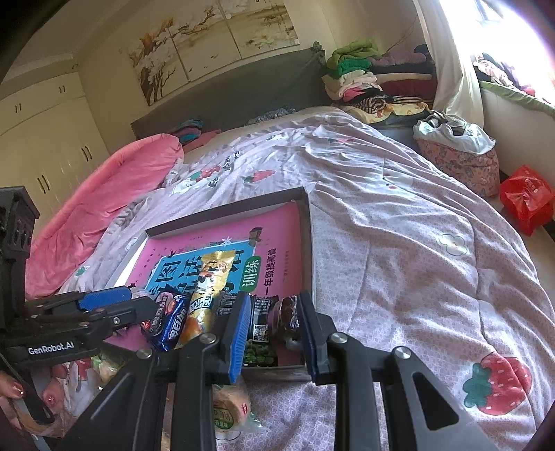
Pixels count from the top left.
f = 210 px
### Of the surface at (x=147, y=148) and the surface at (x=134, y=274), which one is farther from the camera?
the surface at (x=147, y=148)

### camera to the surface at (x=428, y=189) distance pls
about 0.222 m

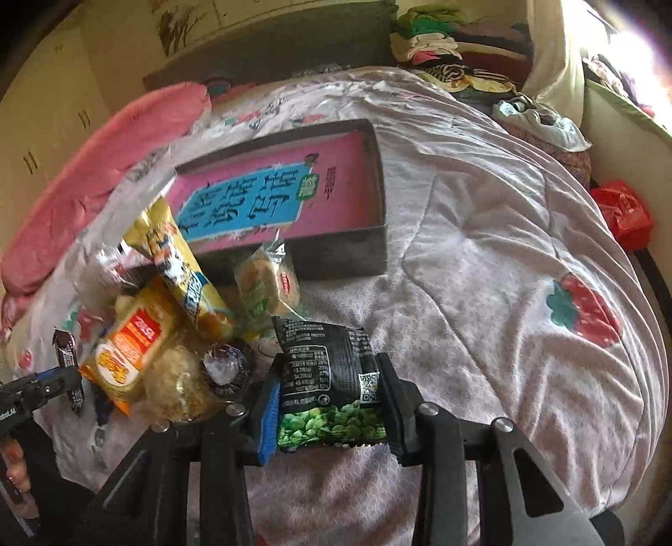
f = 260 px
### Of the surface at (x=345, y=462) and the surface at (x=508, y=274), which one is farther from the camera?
the surface at (x=508, y=274)

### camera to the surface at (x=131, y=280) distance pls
about 0.161 m

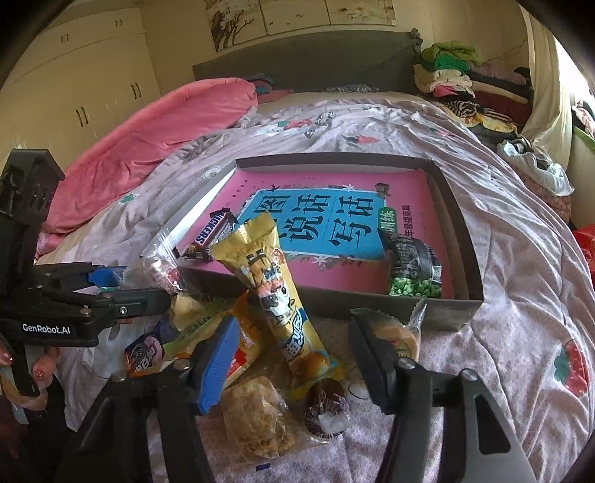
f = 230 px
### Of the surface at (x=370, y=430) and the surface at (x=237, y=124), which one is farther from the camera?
the surface at (x=237, y=124)

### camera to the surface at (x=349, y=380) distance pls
about 0.129 m

